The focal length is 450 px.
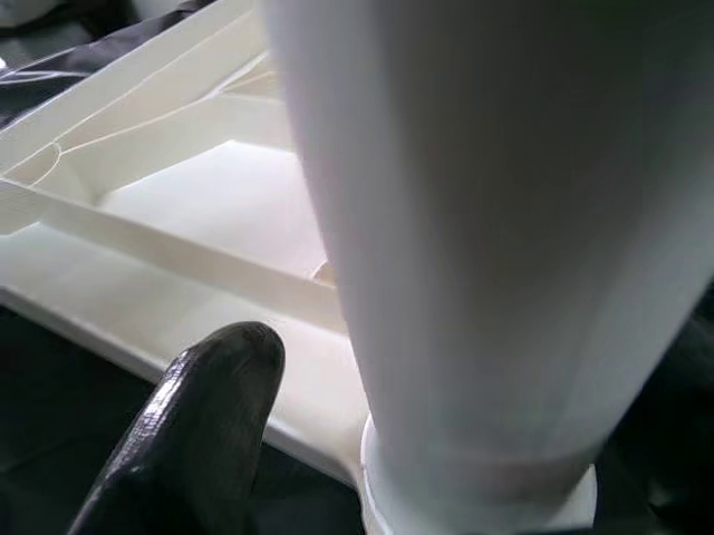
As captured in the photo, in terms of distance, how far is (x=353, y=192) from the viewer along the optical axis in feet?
0.167

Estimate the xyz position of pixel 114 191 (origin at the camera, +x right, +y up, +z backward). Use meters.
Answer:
(-0.122, 0.036, -0.227)

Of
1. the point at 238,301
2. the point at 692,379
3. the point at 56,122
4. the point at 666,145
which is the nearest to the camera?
the point at 666,145

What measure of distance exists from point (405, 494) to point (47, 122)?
0.244m

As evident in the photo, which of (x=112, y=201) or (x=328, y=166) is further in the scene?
(x=112, y=201)

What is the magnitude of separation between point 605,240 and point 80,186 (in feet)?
0.783

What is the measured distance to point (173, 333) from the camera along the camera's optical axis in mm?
158

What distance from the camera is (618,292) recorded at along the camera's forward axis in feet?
0.176

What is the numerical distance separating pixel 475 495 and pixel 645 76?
0.201 feet

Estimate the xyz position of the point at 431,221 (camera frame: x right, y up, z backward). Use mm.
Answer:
(8, 4, -49)

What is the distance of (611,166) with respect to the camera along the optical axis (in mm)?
42

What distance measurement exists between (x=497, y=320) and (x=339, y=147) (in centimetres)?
2.8

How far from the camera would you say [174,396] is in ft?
0.222

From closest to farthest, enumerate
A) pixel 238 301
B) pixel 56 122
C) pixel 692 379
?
pixel 692 379, pixel 238 301, pixel 56 122

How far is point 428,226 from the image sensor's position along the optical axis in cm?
5.0

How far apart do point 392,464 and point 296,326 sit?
3.08 inches

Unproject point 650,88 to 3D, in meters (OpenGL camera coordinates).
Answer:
(0.024, 0.014, -0.037)

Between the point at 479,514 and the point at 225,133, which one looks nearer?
the point at 479,514

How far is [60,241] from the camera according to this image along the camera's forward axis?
0.651 ft

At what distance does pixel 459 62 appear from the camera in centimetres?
3.9

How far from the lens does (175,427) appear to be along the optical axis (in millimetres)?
62

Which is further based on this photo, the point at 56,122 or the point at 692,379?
the point at 56,122
